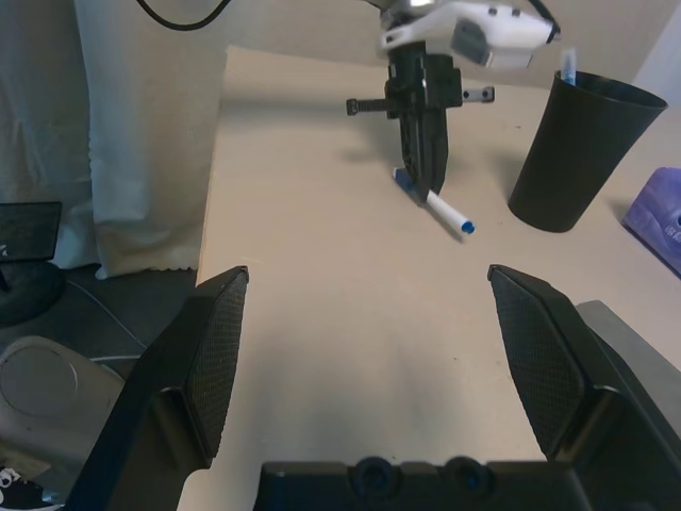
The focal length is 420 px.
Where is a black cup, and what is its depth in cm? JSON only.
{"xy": [597, 117], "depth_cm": 29.3}
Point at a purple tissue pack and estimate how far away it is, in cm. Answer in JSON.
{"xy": [653, 215], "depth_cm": 35.9}
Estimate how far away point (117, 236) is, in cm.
104.2
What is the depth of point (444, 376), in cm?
23.3
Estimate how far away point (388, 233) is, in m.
0.329
